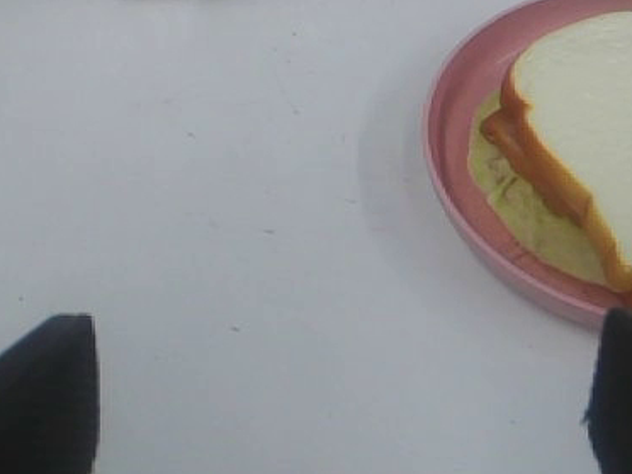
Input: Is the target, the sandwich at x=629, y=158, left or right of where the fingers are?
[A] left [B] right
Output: [B]
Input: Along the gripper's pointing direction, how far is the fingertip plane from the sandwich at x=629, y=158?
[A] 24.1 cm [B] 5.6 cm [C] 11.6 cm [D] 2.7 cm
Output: [A]
